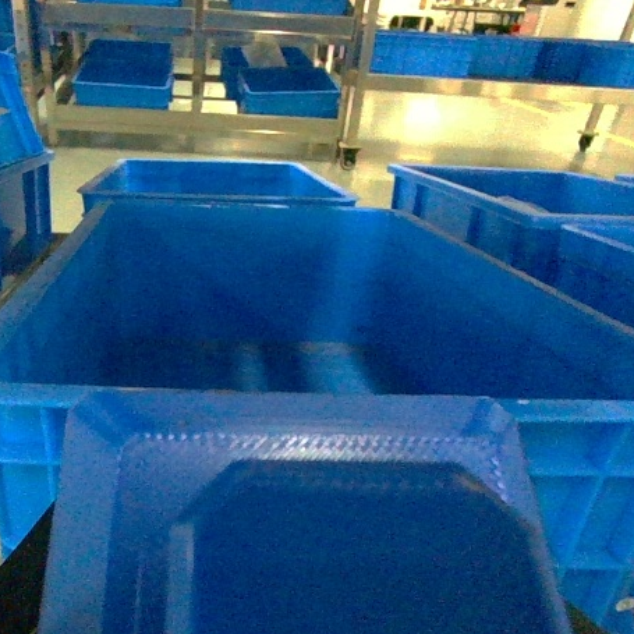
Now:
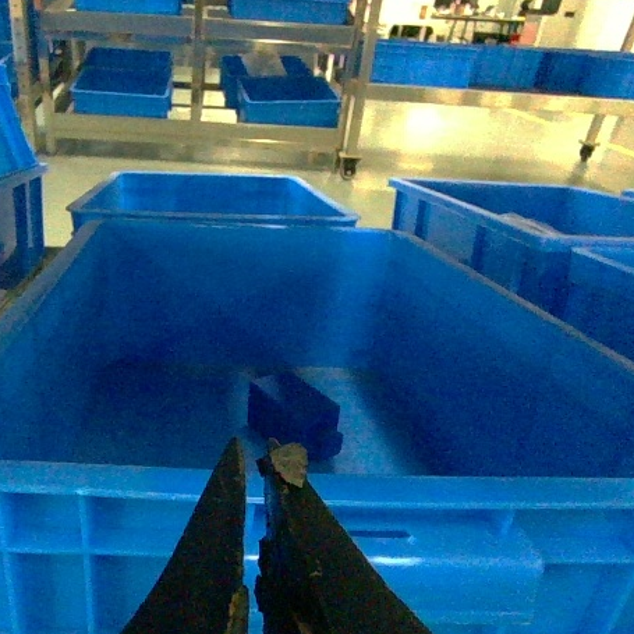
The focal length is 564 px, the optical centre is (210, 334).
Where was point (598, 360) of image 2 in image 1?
[578, 315]
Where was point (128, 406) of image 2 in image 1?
[139, 377]
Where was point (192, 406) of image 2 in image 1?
[200, 377]
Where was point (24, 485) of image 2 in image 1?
[69, 402]
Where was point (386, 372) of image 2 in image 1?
[385, 345]
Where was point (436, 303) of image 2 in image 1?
[432, 275]
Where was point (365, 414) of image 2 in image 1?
[365, 384]
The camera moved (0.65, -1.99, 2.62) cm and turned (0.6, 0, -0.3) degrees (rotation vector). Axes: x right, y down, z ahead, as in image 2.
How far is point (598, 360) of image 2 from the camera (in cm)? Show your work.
Same point in image 1: (578, 315)
Lens distortion: small
With the camera's turn undone = (578, 315) rotated by (-0.6, 0, 0.3) degrees = (578, 323)
Parallax in y = 323 - 360 = -37 px
Pixels from centre = 323 - 334 = -11 px
Depth = (focal length * move down - pixels from centre * move ahead) / parallax = (564 * (-1.99) - (-11) * 2.62) / (-37) = (-1122.36 - (-28.82)) / (-37) = -1093.54 / (-37) = 29.6 cm
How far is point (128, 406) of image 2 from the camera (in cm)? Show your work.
Same point in image 1: (139, 377)
Lens distortion: small
With the camera's turn undone = (139, 377) rotated by (-0.6, 0, 0.3) degrees = (139, 383)
Parallax in y = 383 - 406 = -23 px
Pixels from centre = 383 - 334 = 49 px
Depth = (focal length * move down - pixels from centre * move ahead) / parallax = (564 * (-1.99) - 49 * 2.62) / (-23) = (-1122.36 - 128.38) / (-23) = -1250.74 / (-23) = 54.4 cm
